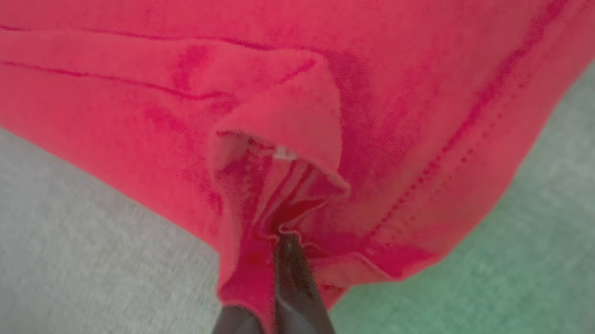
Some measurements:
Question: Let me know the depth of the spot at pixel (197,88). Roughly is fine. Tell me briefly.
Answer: 11 centimetres from the camera.

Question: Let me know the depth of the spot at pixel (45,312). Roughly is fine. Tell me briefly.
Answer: 13 centimetres from the camera.

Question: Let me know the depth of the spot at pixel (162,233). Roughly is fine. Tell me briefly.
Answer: 12 centimetres from the camera.

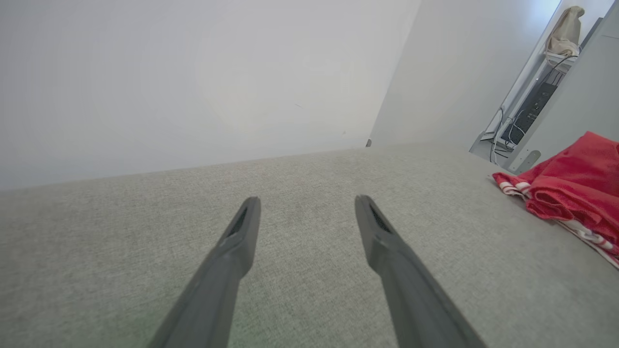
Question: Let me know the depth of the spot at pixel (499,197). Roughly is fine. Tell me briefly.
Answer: 31 centimetres from the camera.

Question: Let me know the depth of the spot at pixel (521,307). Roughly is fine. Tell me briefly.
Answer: 16 centimetres from the camera.

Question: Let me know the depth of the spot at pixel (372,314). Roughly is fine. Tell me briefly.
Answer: 14 centimetres from the camera.

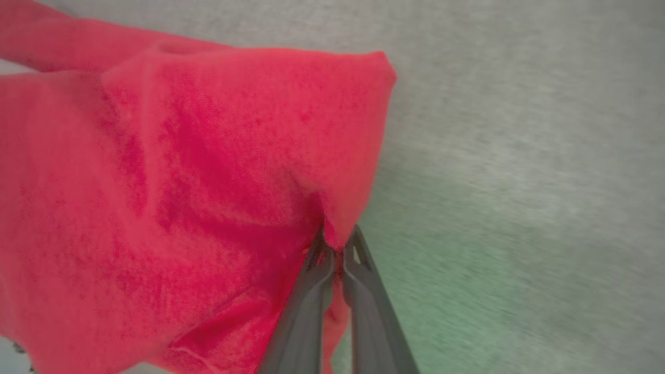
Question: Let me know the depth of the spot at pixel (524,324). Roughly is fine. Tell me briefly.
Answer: 11 centimetres from the camera.

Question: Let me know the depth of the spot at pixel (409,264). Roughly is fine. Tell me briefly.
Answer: 11 centimetres from the camera.

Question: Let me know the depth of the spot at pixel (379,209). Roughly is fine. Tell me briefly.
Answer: 12 centimetres from the camera.

